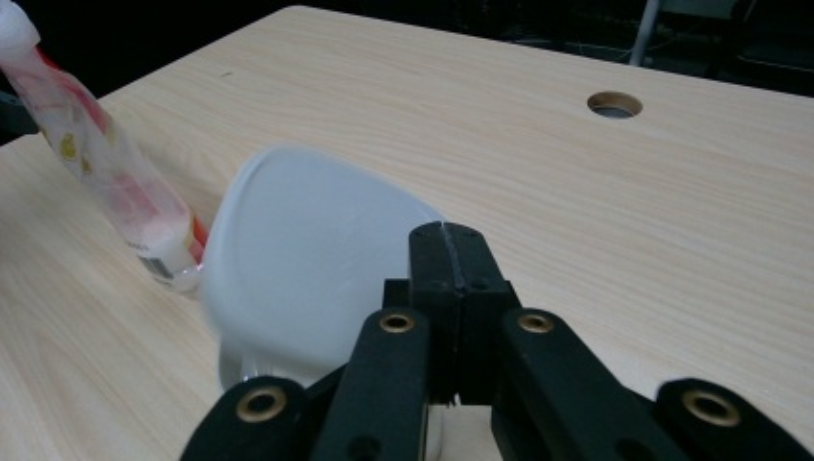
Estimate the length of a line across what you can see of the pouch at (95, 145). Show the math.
Real span ≈ 3.3 cm
Opposite edges: (68, 167), (119, 127)
Span in pixels = √((119 − 68)² + (167 − 127)²) = 65 px
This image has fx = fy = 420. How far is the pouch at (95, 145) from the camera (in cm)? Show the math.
Distance from the camera = focal length × real span ÷ span in pixels = 420 × 3.3 ÷ 65 = 21.3 cm
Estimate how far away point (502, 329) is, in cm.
7.3
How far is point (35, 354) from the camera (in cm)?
27.4
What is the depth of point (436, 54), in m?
0.508
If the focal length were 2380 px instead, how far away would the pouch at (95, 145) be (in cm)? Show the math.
Distance from the camera = focal length × real span ÷ span in pixels = 2380 × 3.3 ÷ 65 = 120.8 cm
